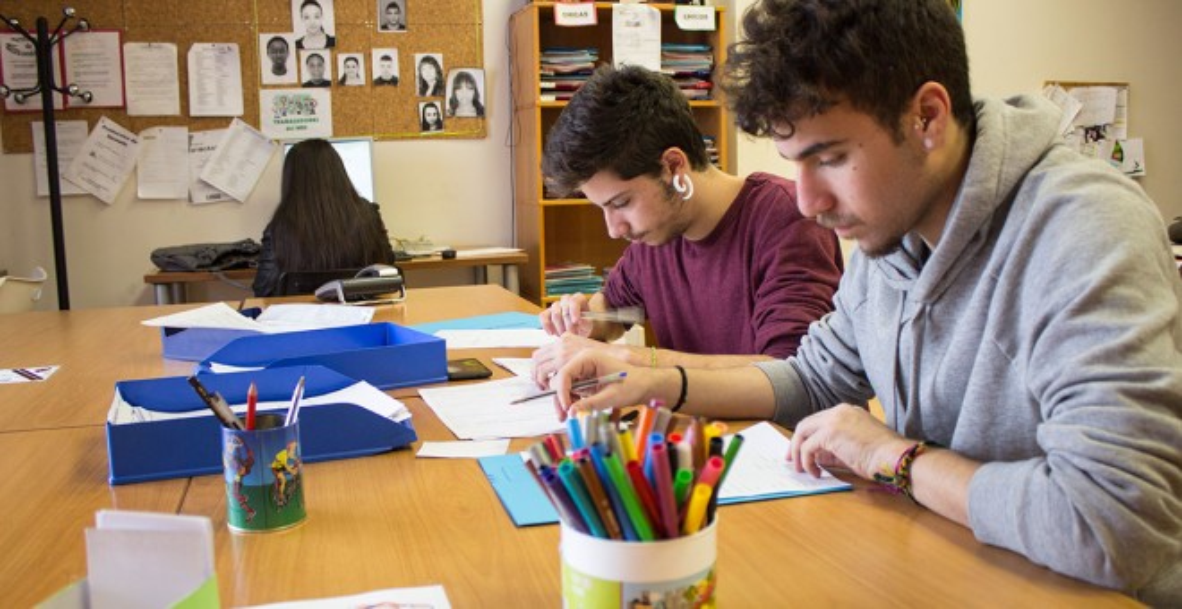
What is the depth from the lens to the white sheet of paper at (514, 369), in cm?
181.6
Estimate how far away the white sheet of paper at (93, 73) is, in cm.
408.6
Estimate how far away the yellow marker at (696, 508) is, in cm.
69.6
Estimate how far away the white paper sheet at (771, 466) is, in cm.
118.3
